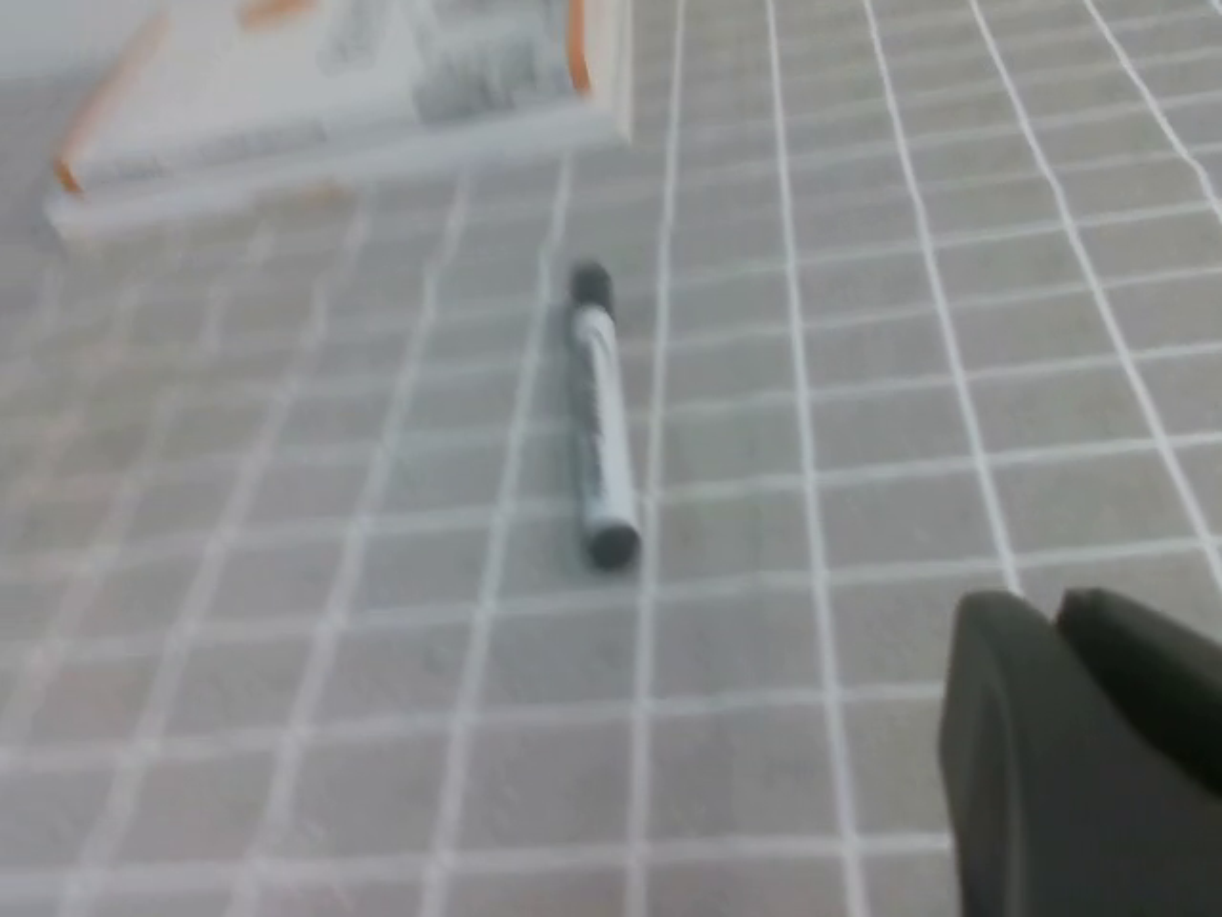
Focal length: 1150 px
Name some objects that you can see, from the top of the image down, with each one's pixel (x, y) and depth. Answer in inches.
1. white book: [214, 106]; 23.3 in
2. white marker pen: [604, 461]; 13.7 in

